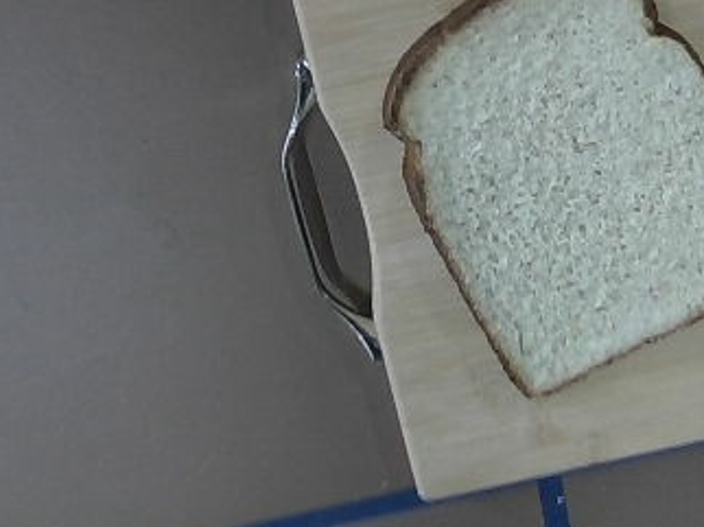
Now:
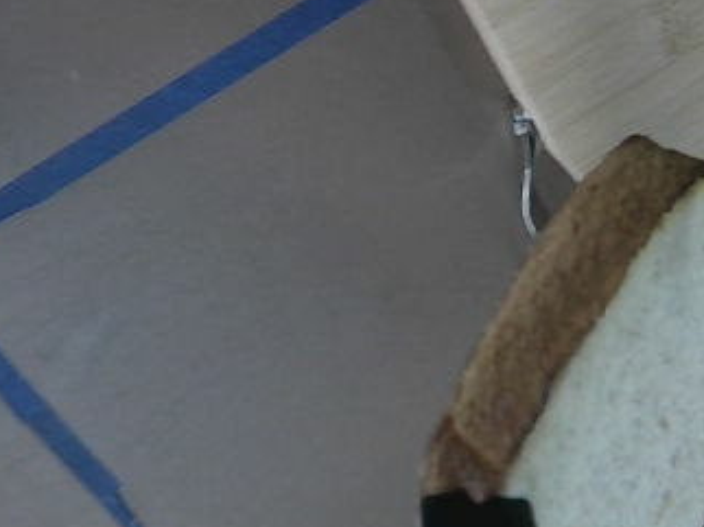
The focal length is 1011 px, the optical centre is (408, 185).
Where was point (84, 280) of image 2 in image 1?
out of view
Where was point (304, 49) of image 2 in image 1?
out of view
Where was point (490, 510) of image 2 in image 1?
on the gripper
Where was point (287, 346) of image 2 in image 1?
[35, 211]
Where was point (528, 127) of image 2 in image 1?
[304, 75]
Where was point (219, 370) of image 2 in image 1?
out of view
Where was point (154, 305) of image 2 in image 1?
out of view
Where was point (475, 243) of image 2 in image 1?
[236, 175]
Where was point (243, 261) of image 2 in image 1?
[16, 115]
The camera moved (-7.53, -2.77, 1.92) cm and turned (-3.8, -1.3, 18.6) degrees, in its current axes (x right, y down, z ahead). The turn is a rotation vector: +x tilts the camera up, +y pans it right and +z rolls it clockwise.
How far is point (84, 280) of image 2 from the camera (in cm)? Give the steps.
In image 1: out of view, so can't triangulate
Depth ≈ 31.4 cm
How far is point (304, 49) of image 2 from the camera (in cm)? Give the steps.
In image 1: out of view, so can't triangulate
Depth ≈ 29.8 cm
